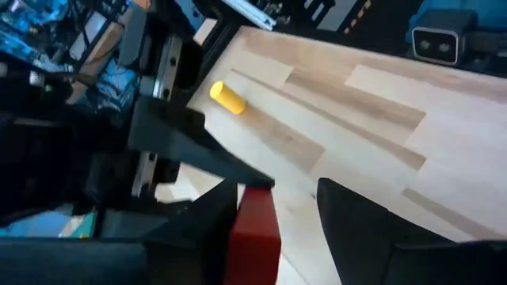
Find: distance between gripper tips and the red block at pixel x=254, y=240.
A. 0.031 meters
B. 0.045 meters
B
